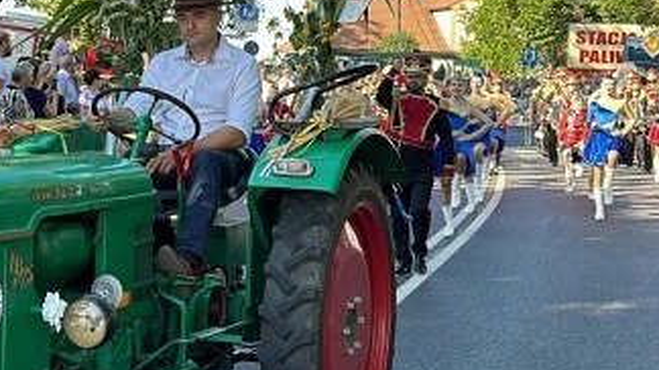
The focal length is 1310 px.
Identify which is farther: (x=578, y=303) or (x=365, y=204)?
(x=578, y=303)

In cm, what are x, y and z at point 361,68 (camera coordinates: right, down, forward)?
(13, -49, 552)

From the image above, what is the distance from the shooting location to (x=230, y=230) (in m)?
5.42

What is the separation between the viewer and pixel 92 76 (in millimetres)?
13507

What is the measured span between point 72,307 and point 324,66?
9.71 ft

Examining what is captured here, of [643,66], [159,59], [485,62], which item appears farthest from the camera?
[485,62]

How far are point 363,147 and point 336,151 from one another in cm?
52

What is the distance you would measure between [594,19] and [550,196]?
54166 millimetres

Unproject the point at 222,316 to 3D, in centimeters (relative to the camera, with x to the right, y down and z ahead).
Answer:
(-42, 52, 519)

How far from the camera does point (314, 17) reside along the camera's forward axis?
6.34 meters

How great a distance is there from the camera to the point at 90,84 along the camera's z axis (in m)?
14.0

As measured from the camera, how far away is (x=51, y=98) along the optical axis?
15.7m

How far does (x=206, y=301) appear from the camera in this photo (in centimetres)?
492

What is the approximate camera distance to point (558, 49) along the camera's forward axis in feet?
233

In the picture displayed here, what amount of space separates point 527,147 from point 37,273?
3456cm

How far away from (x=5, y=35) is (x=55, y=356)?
1114 centimetres

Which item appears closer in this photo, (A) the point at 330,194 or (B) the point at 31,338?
(B) the point at 31,338

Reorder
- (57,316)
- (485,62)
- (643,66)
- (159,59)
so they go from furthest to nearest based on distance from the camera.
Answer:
(485,62) > (643,66) > (159,59) > (57,316)

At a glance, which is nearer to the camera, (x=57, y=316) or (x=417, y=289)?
(x=57, y=316)

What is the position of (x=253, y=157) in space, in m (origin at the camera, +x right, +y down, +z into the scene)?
(-0.33, -0.12, 5.59)

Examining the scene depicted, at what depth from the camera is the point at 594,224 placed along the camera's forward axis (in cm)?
1619

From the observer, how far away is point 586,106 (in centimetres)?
2060

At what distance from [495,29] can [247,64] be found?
69.6 meters
